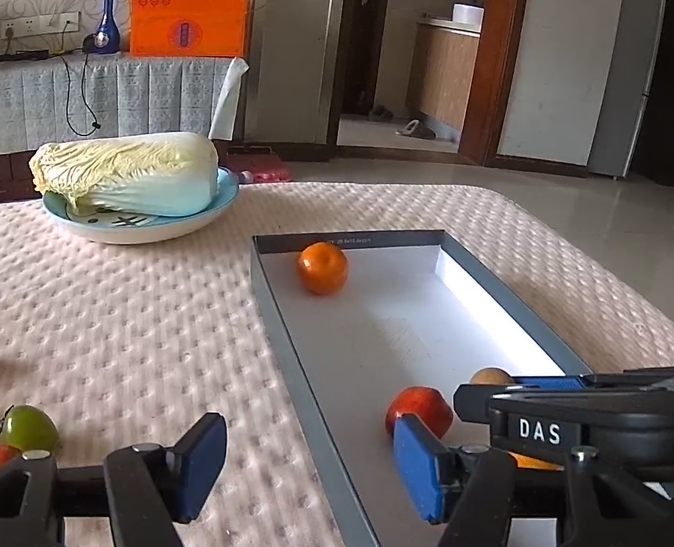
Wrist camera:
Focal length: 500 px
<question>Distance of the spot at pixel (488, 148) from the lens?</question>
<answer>About 270 centimeters</answer>
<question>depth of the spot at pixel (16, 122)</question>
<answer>About 144 centimeters</answer>
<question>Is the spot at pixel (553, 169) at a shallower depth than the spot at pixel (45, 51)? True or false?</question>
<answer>False</answer>
